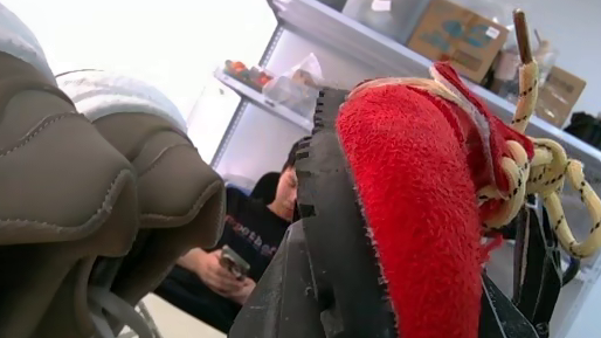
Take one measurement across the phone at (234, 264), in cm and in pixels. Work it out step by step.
Physical size ≈ 7.3 cm
Opposite edges: (221, 252), (246, 274)
Size in pixels = sqrt((246 - 221)^2 + (274 - 252)^2) = 33 px
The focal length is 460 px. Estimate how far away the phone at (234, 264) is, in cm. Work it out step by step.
Depth = focal length * physical size / size in pixels = 460 * 7.3 / 33 = 101.8 cm
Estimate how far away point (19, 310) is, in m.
0.160
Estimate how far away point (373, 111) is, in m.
0.076
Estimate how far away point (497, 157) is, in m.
0.096
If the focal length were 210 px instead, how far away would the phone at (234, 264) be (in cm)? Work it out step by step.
Depth = focal length * physical size / size in pixels = 210 * 7.3 / 33 = 46.5 cm
